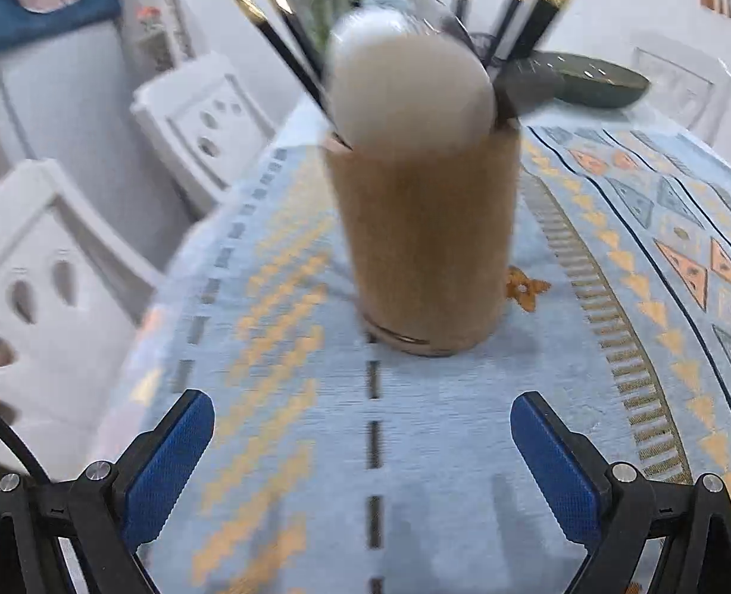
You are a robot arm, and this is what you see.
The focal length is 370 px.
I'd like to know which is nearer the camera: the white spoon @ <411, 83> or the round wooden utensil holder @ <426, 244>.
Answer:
white spoon
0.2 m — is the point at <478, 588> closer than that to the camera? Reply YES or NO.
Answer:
YES
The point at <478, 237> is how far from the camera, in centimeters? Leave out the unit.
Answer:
15.0
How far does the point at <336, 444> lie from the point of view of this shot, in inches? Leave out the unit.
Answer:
6.7
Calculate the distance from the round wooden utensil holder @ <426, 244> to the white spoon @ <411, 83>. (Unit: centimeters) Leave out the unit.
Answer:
6.6
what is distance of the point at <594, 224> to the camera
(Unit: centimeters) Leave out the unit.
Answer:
25.8
